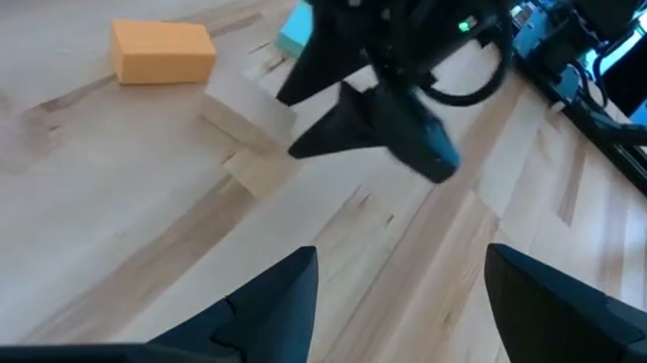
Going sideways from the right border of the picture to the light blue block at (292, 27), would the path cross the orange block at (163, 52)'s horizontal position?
no
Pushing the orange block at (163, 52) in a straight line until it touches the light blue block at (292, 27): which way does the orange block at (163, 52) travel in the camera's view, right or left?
right
